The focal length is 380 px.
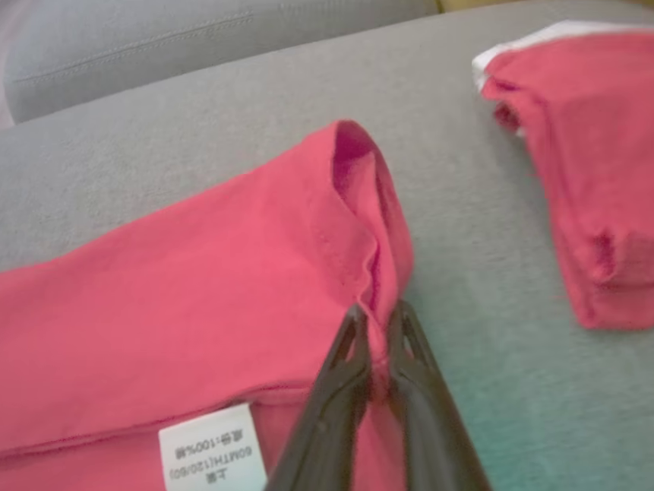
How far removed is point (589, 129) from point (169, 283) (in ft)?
0.61

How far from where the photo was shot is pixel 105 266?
183 millimetres

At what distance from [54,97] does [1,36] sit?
1717mm

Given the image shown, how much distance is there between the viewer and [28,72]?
0.49 m

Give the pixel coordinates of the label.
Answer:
[210,465]

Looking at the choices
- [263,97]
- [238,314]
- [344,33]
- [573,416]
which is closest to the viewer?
[573,416]

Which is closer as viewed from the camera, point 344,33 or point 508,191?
point 508,191

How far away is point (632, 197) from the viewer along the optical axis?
0.13m

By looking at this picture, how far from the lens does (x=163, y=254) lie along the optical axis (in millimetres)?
181

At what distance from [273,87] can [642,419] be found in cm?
28.3

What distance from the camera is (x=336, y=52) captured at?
0.29 m

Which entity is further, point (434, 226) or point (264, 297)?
point (434, 226)

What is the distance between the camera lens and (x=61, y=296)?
0.18 metres

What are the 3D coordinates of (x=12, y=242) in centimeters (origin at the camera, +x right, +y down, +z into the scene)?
(-17.6, -0.1, 22.8)

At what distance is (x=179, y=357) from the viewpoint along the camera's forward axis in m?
0.15

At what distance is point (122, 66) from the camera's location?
470 mm

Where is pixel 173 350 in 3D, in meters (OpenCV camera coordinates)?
(-0.060, 0.041, 0.151)
